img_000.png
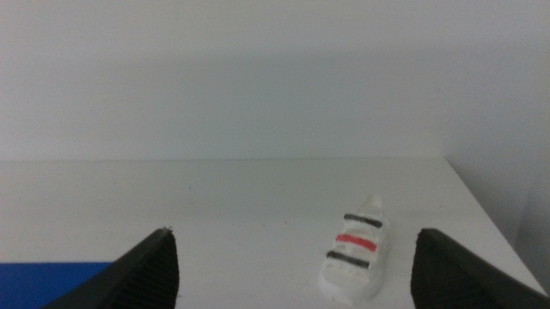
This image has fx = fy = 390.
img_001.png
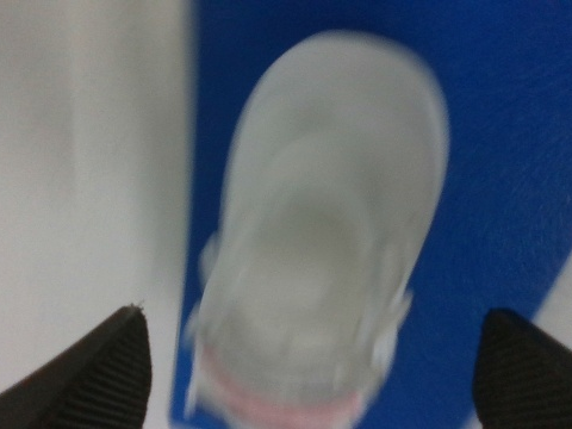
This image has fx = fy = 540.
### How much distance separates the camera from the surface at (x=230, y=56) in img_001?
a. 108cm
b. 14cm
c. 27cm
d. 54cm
b.

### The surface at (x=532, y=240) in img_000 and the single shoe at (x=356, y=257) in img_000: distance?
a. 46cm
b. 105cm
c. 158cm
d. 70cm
a.

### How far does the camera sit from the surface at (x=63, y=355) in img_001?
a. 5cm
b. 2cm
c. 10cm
c.

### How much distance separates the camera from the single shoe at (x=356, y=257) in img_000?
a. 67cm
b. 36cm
b.

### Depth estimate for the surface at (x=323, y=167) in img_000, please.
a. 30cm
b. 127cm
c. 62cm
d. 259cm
c.

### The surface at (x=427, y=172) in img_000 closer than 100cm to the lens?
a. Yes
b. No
a.

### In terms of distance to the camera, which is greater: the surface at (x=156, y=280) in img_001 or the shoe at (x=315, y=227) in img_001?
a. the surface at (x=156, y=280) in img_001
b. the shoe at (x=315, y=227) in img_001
a.

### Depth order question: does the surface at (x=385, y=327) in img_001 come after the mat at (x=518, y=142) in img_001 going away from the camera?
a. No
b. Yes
b.

